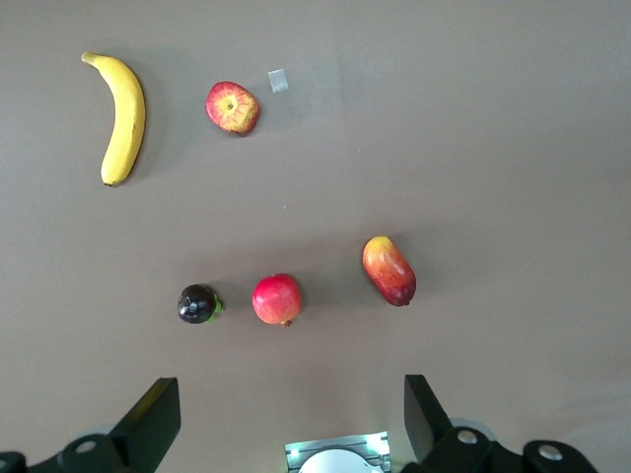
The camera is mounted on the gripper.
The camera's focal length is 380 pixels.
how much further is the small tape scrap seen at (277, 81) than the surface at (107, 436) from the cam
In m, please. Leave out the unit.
0.463
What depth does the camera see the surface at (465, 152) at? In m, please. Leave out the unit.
0.601
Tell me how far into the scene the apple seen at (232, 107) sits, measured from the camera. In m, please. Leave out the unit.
0.525
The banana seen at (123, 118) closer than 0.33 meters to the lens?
no
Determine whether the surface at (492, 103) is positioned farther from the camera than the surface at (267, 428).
no
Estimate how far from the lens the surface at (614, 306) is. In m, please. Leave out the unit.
0.669
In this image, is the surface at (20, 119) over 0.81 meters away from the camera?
no
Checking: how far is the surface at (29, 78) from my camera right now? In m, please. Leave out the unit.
0.566
